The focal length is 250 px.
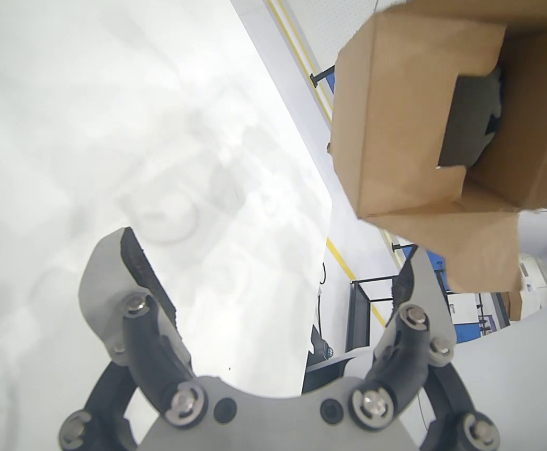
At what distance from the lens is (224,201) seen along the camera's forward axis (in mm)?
363

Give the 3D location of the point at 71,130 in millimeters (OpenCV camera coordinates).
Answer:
(-177, -83, 217)

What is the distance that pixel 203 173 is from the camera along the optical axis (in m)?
0.340

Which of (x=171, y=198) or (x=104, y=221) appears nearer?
(x=104, y=221)

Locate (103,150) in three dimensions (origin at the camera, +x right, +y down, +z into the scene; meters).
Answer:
(-0.161, -0.071, 0.237)

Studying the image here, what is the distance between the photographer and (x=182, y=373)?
0.065 metres

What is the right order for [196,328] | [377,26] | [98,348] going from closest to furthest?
[377,26]
[98,348]
[196,328]

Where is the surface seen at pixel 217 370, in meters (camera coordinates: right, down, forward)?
(-0.064, 0.168, 0.281)

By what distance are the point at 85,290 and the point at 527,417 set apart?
522 millimetres

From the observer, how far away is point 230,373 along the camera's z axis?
0.968ft

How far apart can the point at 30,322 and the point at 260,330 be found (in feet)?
0.861

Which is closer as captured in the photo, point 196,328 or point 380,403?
point 380,403

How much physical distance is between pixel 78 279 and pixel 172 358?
0.586ft

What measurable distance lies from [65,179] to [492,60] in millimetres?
282

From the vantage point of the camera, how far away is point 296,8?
7.903 ft

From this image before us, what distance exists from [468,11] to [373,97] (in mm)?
39

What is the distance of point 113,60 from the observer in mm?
266

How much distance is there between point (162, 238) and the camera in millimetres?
267

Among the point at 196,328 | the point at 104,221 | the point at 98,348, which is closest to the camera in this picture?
the point at 98,348

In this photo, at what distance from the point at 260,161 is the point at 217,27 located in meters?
0.249

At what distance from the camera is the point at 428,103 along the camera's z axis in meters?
0.097

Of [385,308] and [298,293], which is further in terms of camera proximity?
[385,308]

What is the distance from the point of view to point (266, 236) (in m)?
0.431
